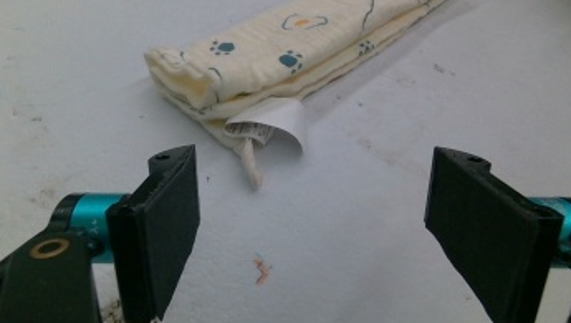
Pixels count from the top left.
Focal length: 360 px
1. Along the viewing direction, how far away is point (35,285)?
55 mm
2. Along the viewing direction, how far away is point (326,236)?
165 mm
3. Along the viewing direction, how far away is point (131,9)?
274 mm
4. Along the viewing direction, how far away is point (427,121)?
219 mm
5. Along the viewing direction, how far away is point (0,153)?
179 mm
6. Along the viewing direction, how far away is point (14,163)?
176 mm
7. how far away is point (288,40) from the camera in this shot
214 mm
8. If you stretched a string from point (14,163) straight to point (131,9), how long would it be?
156 mm
